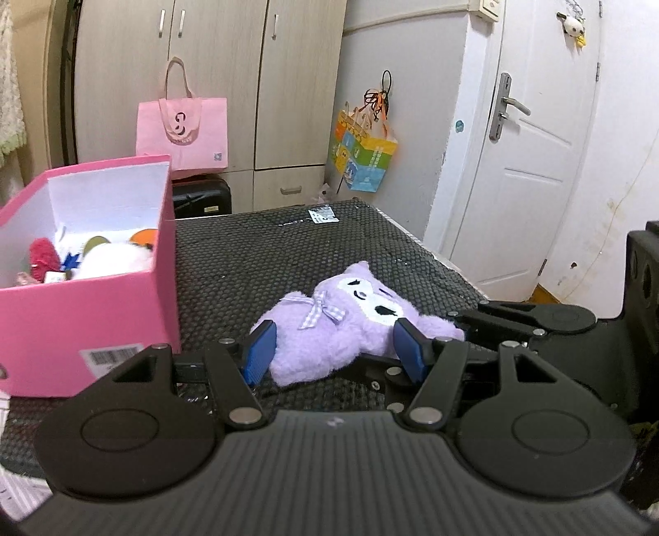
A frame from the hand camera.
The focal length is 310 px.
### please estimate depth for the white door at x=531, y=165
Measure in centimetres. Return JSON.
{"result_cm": 94.1}

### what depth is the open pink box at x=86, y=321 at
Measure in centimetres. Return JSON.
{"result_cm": 13.8}

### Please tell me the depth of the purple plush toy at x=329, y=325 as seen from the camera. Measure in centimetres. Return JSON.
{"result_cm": 15.4}

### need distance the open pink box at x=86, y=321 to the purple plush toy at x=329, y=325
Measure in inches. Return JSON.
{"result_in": 5.8}

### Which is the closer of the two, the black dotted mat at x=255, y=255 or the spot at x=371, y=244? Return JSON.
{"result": "black dotted mat at x=255, y=255"}

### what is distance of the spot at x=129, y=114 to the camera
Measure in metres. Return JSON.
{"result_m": 0.803}

